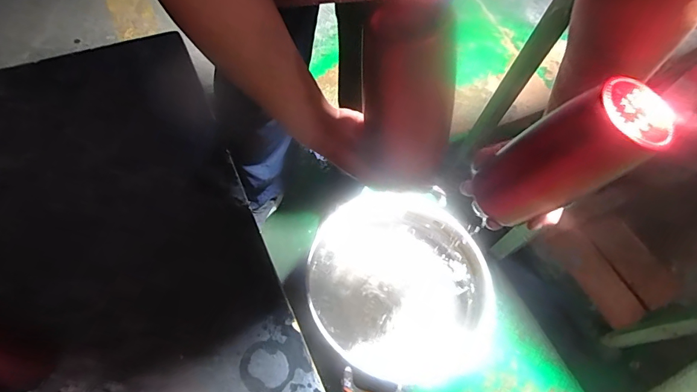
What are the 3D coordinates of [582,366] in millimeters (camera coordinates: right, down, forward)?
(490, 364, 913)

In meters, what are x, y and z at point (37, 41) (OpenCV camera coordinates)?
(-0.937, -0.463, 1.161)

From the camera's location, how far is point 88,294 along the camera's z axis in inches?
21.31

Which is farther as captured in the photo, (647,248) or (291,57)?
(647,248)

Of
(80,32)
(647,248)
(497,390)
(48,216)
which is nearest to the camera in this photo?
(48,216)

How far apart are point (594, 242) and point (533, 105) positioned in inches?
18.74

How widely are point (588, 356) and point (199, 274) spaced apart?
82.8cm

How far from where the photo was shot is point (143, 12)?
1275 millimetres

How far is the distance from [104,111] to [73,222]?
0.702 feet

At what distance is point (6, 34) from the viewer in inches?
48.29

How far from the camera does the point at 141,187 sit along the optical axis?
2.136 ft

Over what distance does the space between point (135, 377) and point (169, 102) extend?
1.512 feet

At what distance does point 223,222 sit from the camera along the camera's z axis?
0.620 meters

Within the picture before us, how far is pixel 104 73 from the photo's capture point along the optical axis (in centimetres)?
72.0

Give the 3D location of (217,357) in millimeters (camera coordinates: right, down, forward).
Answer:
(-178, 218, 535)

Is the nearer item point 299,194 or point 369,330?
point 369,330

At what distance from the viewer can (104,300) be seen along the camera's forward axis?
541mm

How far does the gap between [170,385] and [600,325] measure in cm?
86.8

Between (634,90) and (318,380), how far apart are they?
0.466 metres

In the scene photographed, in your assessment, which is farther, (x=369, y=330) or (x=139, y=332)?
(x=369, y=330)

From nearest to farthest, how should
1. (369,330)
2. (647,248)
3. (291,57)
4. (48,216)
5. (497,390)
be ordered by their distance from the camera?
1. (291,57)
2. (48,216)
3. (369,330)
4. (497,390)
5. (647,248)

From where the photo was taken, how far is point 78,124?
678mm

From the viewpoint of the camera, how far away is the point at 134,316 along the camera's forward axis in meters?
0.538
